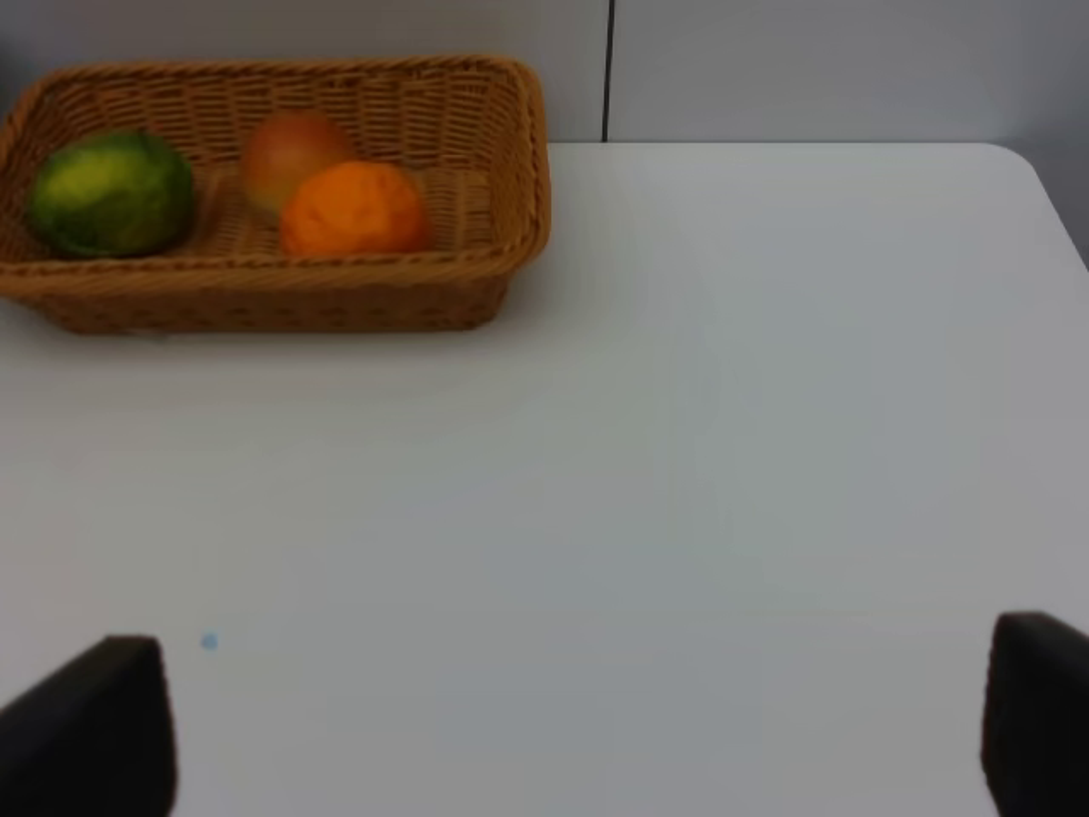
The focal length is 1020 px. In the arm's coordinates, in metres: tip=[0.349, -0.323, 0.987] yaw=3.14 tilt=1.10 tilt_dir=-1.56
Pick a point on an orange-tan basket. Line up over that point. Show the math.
Orange-tan basket: at (257, 298)
Where the gripper would land: below the picture
Error right in the picture: about -0.149 m
Error up in the picture: about 0.319 m
Picture right, in the arm's axes = (cos(yaw), sin(yaw)) = (cos(3.14), sin(3.14)) = (-1.000, 0.002)
Picture up, in the arm's axes = (-sin(yaw), cos(yaw)) = (-0.002, -1.000)
Move = error right * picture right + error up * picture up = -0.149 * (-1.000, 0.002) + 0.319 * (-0.002, -1.000) = (0.148, -0.319) m
Target = tip + move = (0.349, -0.323) + (0.148, -0.319) = (0.497, -0.642) m
Length of the move = sqrt(0.148^2 + (-0.319)^2) = 0.352 m
Lined up already (within 0.02 m)? 0.352 >= 0.02, so no
